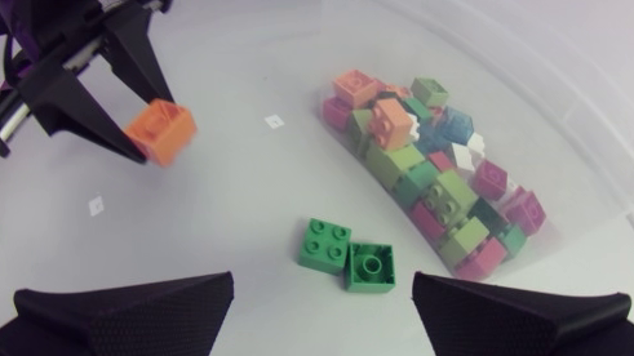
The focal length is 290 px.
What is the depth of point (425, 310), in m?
0.098
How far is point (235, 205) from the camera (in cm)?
23.3
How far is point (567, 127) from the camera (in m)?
0.089
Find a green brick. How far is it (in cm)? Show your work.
Location: (322, 256)
Opposite edges: (319, 269), (331, 225)
Size in pixels = √((331 - 319)² + (269 - 225)²) = 46 px
Physical size ≈ 3.4 cm
Distance from the camera = focal length · physical size / size in pixels = 290 · 3.4 / 46 = 21.4 cm
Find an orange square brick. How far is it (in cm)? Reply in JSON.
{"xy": [162, 130], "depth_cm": 14.3}
